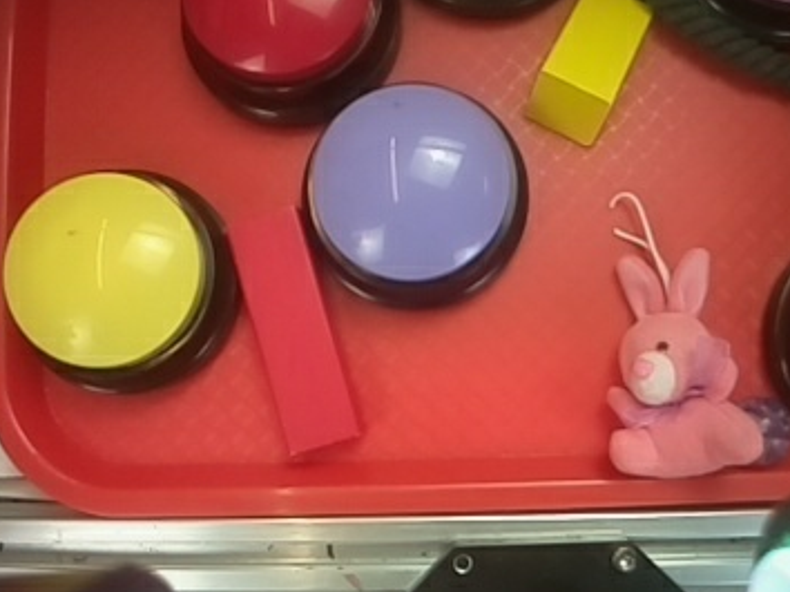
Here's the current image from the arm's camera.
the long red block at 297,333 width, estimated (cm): 3
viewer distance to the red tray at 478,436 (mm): 289
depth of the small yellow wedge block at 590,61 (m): 0.28
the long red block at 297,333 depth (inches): 11
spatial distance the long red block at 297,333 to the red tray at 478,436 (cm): 8
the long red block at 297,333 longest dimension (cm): 9
